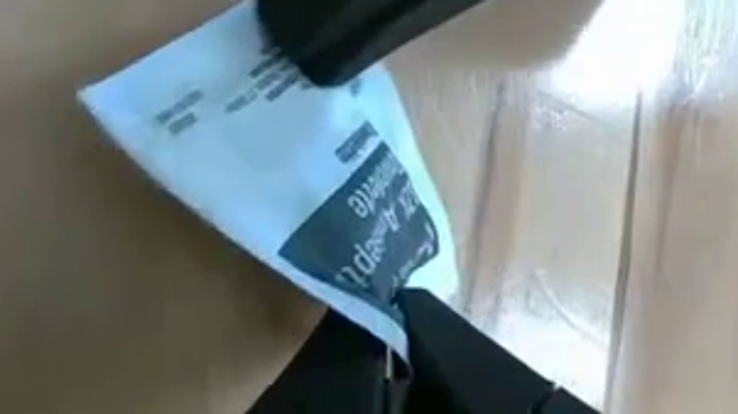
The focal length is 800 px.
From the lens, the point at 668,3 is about 176mm away.
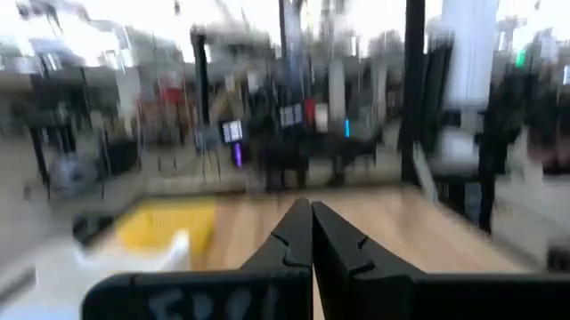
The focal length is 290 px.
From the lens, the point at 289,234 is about 76mm away.
